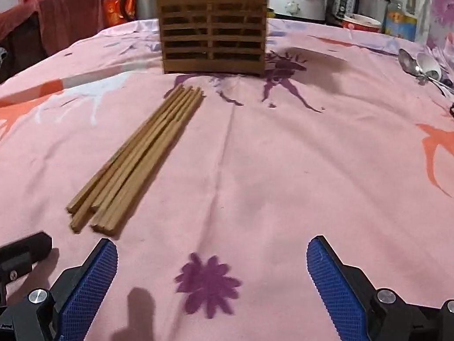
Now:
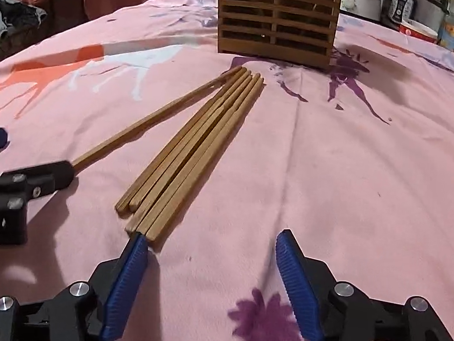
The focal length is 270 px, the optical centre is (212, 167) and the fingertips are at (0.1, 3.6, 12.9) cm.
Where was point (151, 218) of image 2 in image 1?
[109, 214]
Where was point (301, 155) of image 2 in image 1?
[234, 150]
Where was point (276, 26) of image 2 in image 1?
[212, 42]
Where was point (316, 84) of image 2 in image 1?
[251, 89]
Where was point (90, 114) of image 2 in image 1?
[56, 141]
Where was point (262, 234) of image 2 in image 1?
[200, 214]
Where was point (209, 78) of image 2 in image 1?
[156, 97]
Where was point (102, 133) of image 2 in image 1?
[67, 156]
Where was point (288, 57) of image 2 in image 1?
[226, 69]
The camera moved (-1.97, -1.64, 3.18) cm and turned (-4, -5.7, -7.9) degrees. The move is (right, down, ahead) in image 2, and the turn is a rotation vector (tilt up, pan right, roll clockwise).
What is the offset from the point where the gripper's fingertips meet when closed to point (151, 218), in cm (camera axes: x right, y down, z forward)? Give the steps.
Same point in image 1: (109, 214)
Lens distortion: small
Corrected for the turn = (109, 214) rotated by (4, 5.7, 7.9) degrees = (135, 181)
Disparity in y = 181 - 218 = -37 px
Pixels from centre = 181 - 167 = 14 px
Depth = (focal length * move down - pixels from centre * move ahead) / disparity = (270 * (-1.64) - 14 * 3.18) / (-37) = (-442.8 - 44.52) / (-37) = -487.32 / (-37) = 13.2 cm
Right of the camera = (x - centre x) * depth / focal length = (151 - 212) * 13.2 / 270 = -3.0 cm
Down from the camera = (y - centre y) * depth / focal length = (218 - 167) * 13.2 / 270 = 2.5 cm
Offset = (right, down, depth) - fingertips = (-3.0, 2.5, 13.2) - (0.1, 3.6, 12.9) = (-3.1, -1.1, 0.3) cm
Would the fingertips close on that exact spot? maybe
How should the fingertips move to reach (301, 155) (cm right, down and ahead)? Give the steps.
Same point in image 1: (234, 150)
Lens distortion: too large to triangulate
Depth by eye ~ 17.7 cm
Right of the camera ~ 6.1 cm
Down from the camera ~ -0.8 cm
Offset = (right, down, depth) - fingertips = (6.1, -0.8, 17.7) - (0.1, 3.6, 12.9) = (6.0, -4.4, 4.8) cm
Would the fingertips close on that exact spot? no
